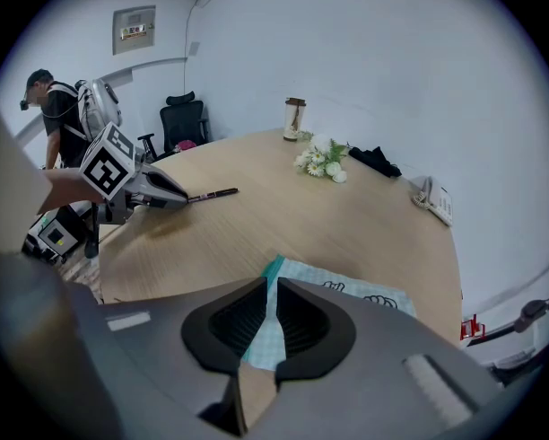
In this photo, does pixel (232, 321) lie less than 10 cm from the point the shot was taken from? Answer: yes
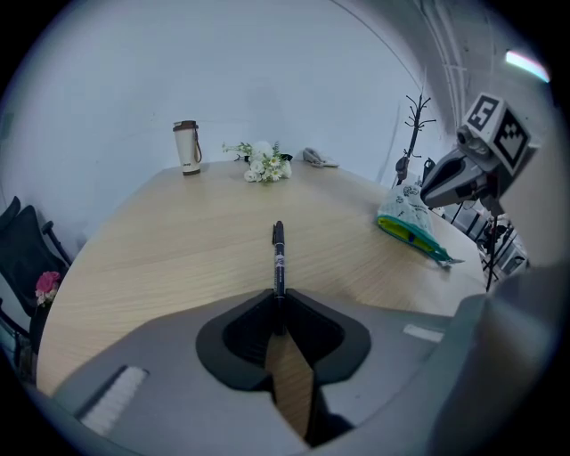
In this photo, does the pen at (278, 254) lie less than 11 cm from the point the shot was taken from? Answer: no
